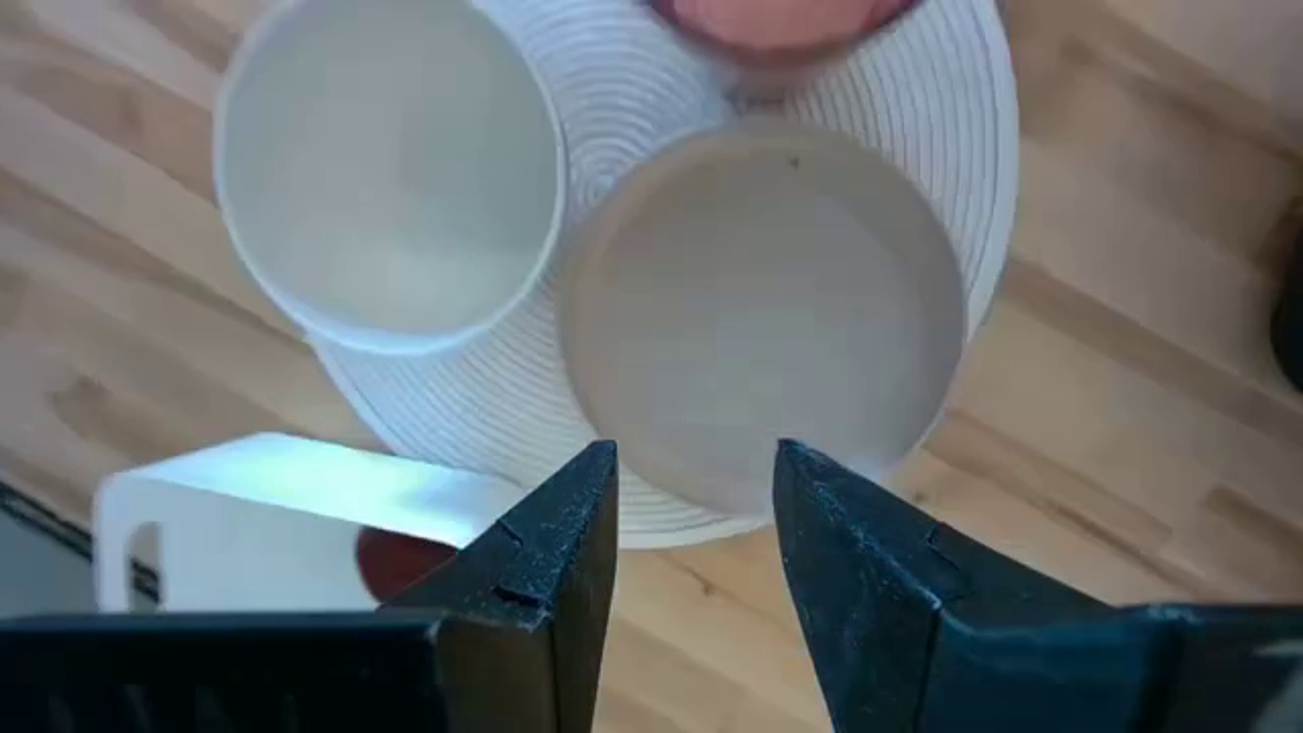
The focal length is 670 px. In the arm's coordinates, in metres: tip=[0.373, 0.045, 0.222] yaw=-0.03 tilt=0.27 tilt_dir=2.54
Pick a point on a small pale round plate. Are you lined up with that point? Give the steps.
Small pale round plate: pixel (764, 306)
Spot straight below the gripper: (770, 309)
Offset right in the picture ~ -0.003 m
Offset up in the picture ~ 0.002 m
Picture right, in the arm's axes = (cos(yaw), sin(yaw)) = (cos(-0.03), sin(-0.03)) = (1.000, -0.030)
Picture up, in the arm's axes = (-sin(yaw), cos(yaw)) = (0.030, 1.000)
Move = offset right * picture right + offset up * picture up = -0.003 * (1.000, -0.030) + 0.002 * (0.030, 1.000) = (-0.003, 0.002) m
Target = tip + move = (0.373, 0.045) + (-0.003, 0.002) = (0.370, 0.047) m
Length of the move = sqrt((-0.003)**2 + 0.002**2) = 0.004 m
Lined up (within 0.02 m)? 0.004 < 0.02, so yes
